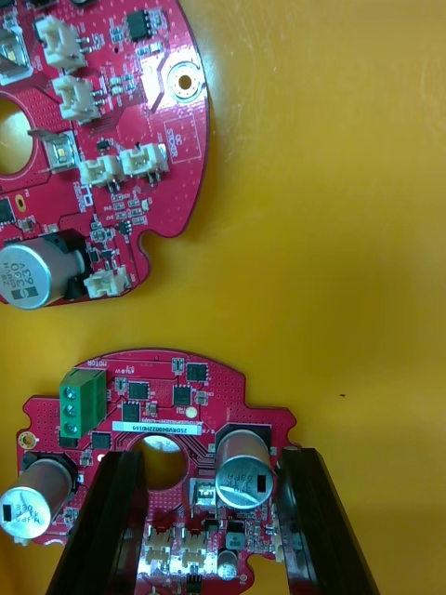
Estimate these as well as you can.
1. Please tell me the depth of the point at column 203, row 296 as seen from the camera. Spell it out.
eleven centimetres
2. Quick one: depth of the point at column 81, row 82? Spell it out.
eight centimetres
3. Find which of the point at column 321, row 341 and the point at column 49, row 240 lies farther from the camera.
the point at column 321, row 341
4. Would you say the point at column 416, row 489 or the point at column 337, row 511 is farther from the camera?
the point at column 416, row 489
5. depth from camera for the point at column 161, row 376
Spell it out.
eleven centimetres
6. From the point at column 337, row 511, how far is the point at column 321, row 341? Spell it out.
four centimetres
